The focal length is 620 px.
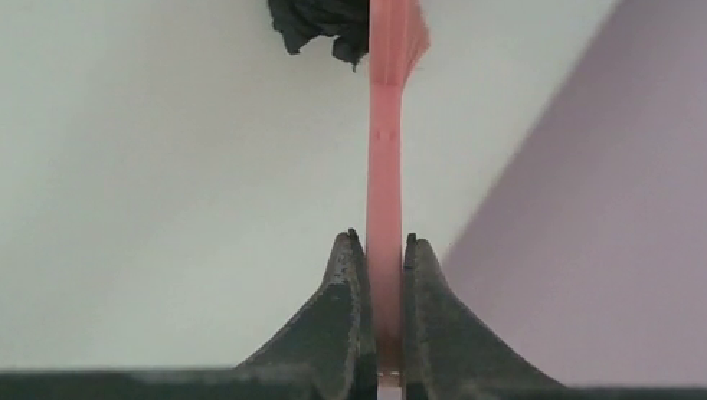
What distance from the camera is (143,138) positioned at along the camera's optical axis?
0.242 meters

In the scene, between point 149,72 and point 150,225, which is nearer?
point 149,72

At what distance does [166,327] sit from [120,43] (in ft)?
0.435

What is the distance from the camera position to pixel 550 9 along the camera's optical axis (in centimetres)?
32.5

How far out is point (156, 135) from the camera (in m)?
0.244

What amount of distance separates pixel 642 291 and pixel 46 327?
29.5 centimetres

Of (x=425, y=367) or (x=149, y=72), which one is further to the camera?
(x=149, y=72)

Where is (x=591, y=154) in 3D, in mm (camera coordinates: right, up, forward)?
(150, 29, 381)

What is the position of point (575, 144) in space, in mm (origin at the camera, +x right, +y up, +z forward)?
(141, 35, 385)

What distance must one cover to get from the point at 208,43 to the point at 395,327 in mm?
175

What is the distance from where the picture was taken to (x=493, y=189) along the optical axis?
0.371m

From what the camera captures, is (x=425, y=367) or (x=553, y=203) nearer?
(x=425, y=367)

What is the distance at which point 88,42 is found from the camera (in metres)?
0.215

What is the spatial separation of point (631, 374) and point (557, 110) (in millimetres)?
158

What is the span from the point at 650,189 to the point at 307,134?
0.683ft

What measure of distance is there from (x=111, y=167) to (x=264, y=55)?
0.073m

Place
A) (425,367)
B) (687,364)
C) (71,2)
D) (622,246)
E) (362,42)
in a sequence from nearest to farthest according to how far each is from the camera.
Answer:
1. (425,367)
2. (71,2)
3. (362,42)
4. (687,364)
5. (622,246)

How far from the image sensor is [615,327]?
1.126 feet

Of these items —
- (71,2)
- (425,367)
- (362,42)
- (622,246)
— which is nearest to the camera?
(425,367)

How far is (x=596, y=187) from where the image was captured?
374 millimetres

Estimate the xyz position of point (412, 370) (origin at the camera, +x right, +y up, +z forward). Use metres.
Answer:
(0.007, -0.020, 0.075)

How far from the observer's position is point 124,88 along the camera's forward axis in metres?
0.229

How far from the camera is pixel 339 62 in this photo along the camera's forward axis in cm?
27.1
